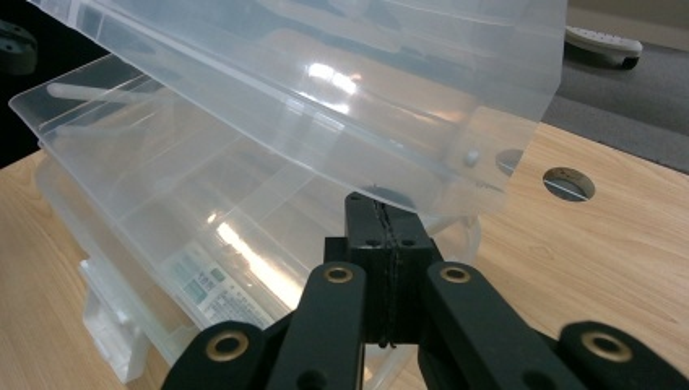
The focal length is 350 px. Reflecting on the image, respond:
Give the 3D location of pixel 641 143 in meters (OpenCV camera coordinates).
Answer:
(1.049, -0.179, 1.236)

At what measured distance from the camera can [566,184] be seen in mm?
376

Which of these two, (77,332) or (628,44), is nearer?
(77,332)

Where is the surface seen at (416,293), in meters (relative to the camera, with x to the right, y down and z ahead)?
(0.017, 0.024, 0.084)

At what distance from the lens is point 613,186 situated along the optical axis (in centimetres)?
36.8

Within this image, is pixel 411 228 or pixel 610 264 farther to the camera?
pixel 610 264

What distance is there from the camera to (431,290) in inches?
2.83

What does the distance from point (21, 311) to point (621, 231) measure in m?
0.556

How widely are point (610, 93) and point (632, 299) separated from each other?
59.45 inches

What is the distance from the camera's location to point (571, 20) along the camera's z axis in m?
1.164

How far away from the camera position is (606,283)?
299 millimetres

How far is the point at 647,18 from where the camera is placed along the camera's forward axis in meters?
1.047

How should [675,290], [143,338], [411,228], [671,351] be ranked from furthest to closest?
[675,290]
[671,351]
[143,338]
[411,228]

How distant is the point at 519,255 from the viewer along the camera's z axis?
0.322 m

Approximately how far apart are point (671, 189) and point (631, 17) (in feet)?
3.394

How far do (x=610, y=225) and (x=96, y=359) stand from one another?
1.544 ft

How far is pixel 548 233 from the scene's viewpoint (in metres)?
0.335

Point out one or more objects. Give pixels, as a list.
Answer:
- lid [325,73]
